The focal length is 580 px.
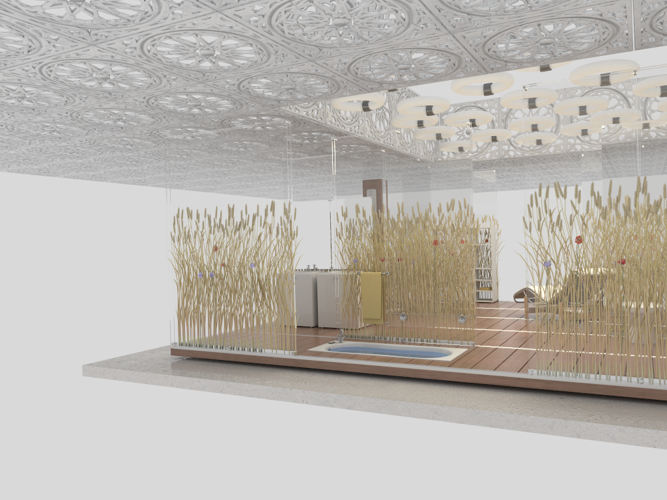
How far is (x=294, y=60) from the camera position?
4905 mm

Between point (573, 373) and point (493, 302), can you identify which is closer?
point (573, 373)

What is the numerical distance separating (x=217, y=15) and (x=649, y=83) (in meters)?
3.46

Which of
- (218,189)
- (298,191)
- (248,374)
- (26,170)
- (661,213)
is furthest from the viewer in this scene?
(26,170)

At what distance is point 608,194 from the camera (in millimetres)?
4864

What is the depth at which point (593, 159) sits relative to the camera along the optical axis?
4911mm

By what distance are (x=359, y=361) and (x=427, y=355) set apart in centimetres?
90

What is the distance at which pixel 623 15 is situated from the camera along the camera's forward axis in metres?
4.09

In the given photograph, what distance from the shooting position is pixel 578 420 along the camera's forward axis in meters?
4.41

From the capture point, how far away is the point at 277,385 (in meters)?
5.74

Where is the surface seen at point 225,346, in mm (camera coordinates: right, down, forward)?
(-1281, 1135, 6824)

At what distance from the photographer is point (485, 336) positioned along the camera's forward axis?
732 centimetres

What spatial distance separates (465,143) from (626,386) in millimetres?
3146

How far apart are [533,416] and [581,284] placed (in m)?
1.24

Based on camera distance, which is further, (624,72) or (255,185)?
(255,185)

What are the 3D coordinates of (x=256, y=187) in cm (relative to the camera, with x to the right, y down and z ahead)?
(-88, -71, 656)

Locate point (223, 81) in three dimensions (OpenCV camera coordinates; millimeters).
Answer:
(-1046, -1595, 5470)

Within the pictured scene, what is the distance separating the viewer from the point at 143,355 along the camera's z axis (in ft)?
24.7

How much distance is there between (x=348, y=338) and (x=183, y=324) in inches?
82.1

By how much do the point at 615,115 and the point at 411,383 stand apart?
3034 millimetres

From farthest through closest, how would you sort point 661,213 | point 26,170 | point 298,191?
1. point 26,170
2. point 298,191
3. point 661,213

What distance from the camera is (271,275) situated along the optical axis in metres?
6.49

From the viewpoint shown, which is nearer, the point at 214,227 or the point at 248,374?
the point at 248,374
